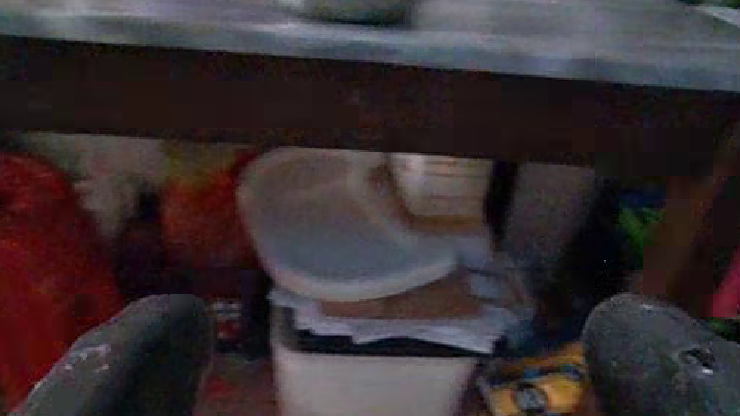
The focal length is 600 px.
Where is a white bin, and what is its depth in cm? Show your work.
Pixel: (334, 396)
Endpoints: (274, 369), (455, 413)
Size in the image = √((455 - 274)² + (413 - 369)²) = 186 px
Actual size ≈ 31.2 cm
Distance from the camera = focal length × actual size / size in the image = 600 × 31.2 / 186 = 100.6 cm
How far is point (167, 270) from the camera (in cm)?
105.6
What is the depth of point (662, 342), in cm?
8.0
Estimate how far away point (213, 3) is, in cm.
43.9
